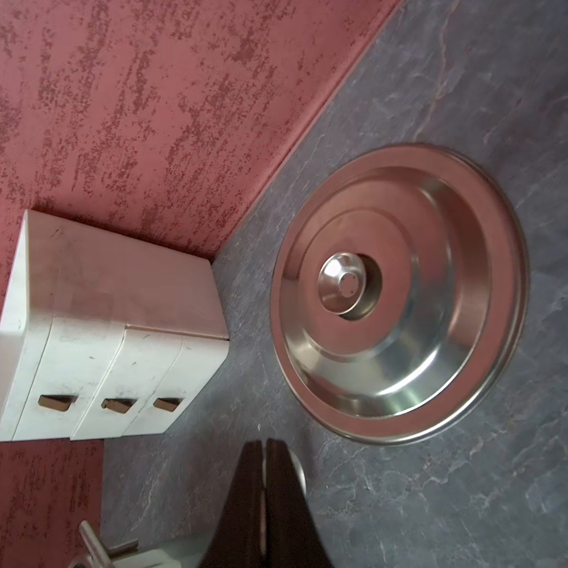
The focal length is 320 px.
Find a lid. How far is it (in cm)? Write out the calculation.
Position in the image: (396, 304)
Edges: (399, 146), (399, 442)
Span in pixels = 442 - 146 = 296 px
Physical span ≈ 24.6 cm
Distance = focal length * physical span / span in pixels = 320 * 24.6 / 296 = 26.6 cm
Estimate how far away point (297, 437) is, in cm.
34.3
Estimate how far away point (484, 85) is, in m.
0.262
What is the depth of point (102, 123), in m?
0.391
